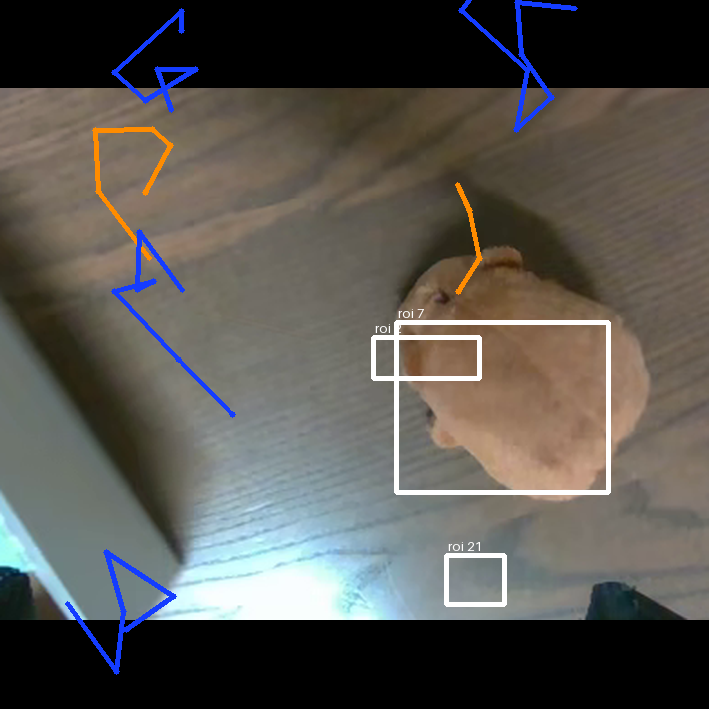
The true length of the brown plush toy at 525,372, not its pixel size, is 10.8 centimeters.
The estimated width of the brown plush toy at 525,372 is 7.7 centimeters.
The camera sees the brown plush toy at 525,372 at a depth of 22.3 centimeters.
